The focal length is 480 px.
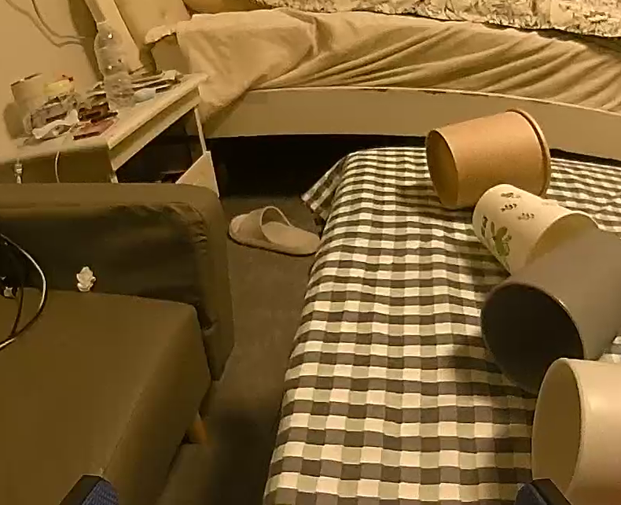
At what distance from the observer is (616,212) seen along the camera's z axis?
41.3cm

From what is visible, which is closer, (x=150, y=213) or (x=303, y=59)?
(x=150, y=213)

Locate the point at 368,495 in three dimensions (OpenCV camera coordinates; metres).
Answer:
(0.028, 0.115, 0.210)

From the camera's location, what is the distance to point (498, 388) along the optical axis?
0.842ft

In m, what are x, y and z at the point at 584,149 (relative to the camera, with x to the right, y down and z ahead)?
(0.748, -0.319, 1.174)

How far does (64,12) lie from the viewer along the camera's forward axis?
3.741ft

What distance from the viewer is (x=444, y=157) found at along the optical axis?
408mm

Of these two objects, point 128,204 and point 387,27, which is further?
point 387,27

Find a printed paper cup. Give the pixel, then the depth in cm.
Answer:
(530, 223), 29.4 cm

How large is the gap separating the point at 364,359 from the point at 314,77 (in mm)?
1130

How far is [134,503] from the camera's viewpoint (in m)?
0.498

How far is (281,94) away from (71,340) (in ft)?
2.988

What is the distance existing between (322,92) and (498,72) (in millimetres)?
471

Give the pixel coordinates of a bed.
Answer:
(451,58)

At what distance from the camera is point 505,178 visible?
383mm

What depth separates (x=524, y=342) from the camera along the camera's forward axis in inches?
10.26

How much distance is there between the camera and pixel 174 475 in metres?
0.752

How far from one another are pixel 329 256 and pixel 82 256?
512 mm

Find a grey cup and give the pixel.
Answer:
[565, 310]

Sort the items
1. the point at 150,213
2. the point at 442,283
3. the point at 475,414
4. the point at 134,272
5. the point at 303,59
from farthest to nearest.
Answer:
1. the point at 303,59
2. the point at 134,272
3. the point at 150,213
4. the point at 442,283
5. the point at 475,414

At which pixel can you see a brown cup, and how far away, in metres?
(490, 156), 0.380 metres
